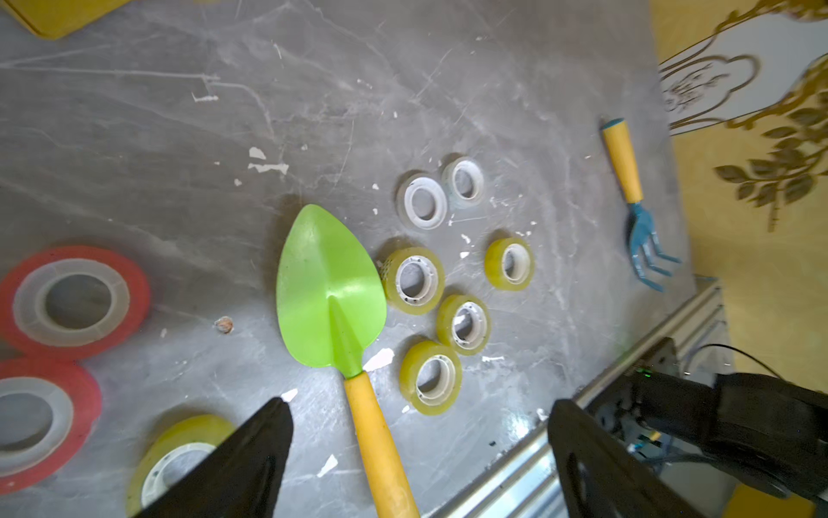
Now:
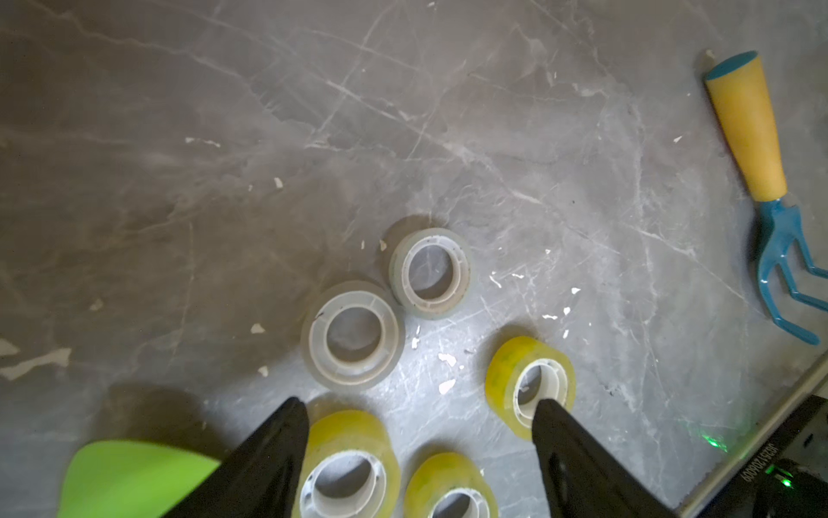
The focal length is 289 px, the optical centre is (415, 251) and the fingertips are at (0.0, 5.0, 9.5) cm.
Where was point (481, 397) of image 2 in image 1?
[481, 268]
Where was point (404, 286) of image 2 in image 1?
[452, 184]
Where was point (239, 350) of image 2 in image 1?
[365, 195]
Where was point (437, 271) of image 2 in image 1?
[465, 187]
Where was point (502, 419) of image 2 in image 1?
[492, 284]
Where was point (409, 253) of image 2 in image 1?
[454, 168]
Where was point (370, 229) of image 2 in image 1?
[435, 153]
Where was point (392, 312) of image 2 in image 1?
[444, 197]
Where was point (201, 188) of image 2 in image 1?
[360, 105]
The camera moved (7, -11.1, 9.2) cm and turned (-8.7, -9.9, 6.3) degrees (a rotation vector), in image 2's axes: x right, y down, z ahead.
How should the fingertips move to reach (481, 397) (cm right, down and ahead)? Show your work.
Match in image 1: (481, 268)
Lens distortion: small
With the camera's turn undone = (481, 268) rotated by (8.7, 9.9, -6.3) degrees = (536, 213)
Shift in y = 213 − 397 = -184 px
Pixels from centre = 213 − 251 = -38 px
Depth = (focal length × move down − pixels from centre × move ahead) ÷ shift = (289 × (-11.1) − (-38) × 9.2) ÷ (-184) = (-3207.9 − (-349.6)) ÷ (-184) = -2858.3 ÷ (-184) = 15.5 cm
Right of the camera ≈ 3.6 cm
Down from the camera ≈ 7.3 cm
Offset = (right, down, depth) − fingertips = (3.6, 7.3, 15.5) − (0.0, 5.0, 9.5) = (3.6, 2.3, 6.0) cm
Would closing now pinch that exact spot? no
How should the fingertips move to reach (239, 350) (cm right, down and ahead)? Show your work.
Match in image 1: (365, 195)
Lens distortion: small
With the camera's turn undone = (365, 195) rotated by (8.7, 9.9, -6.3) degrees = (406, 152)
Shift in y = 152 − 350 = -198 px
Pixels from centre = 152 − 251 = -99 px
Depth = (focal length × move down − pixels from centre × move ahead) ÷ shift = (289 × (-11.1) − (-99) × 9.2) ÷ (-198) = (-3207.9 − (-910.8)) ÷ (-198) = -2297.1 ÷ (-198) = 11.6 cm
Right of the camera ≈ -7.1 cm
Down from the camera ≈ 3.7 cm
Offset = (right, down, depth) − fingertips = (-7.1, 3.7, 11.6) − (0.0, 5.0, 9.5) = (-7.1, -1.3, 2.1) cm
Would closing now pinch that exact spot? no
